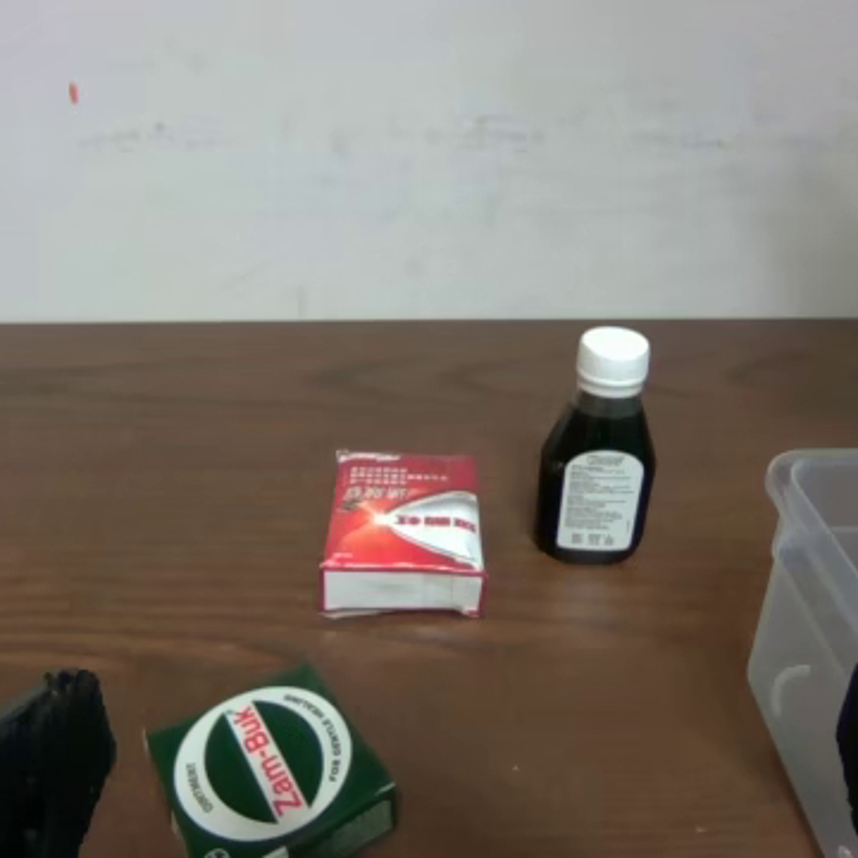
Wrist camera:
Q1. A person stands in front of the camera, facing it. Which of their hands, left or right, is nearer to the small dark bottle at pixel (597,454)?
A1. left

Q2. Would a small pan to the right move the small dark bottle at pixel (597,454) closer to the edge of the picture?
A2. no

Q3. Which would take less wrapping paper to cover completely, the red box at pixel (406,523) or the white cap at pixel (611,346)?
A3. the white cap

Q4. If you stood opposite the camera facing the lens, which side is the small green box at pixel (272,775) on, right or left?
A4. right

